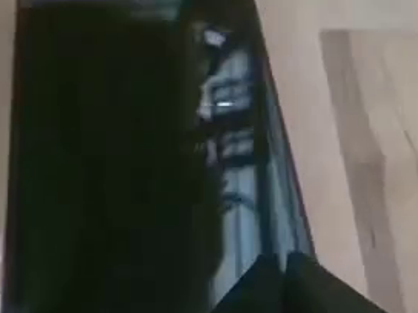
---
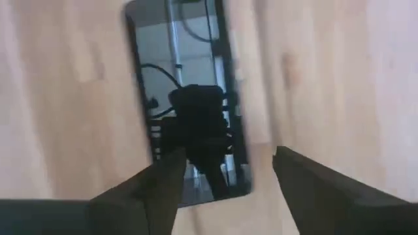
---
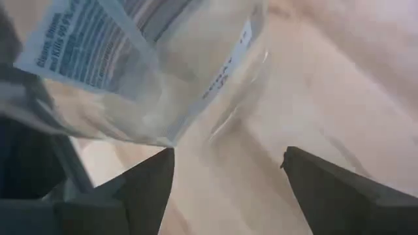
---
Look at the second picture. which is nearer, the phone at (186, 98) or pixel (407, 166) phone at (186, 98)
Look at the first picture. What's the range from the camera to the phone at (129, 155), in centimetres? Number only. 12.4
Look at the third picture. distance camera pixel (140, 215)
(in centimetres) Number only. 6.6
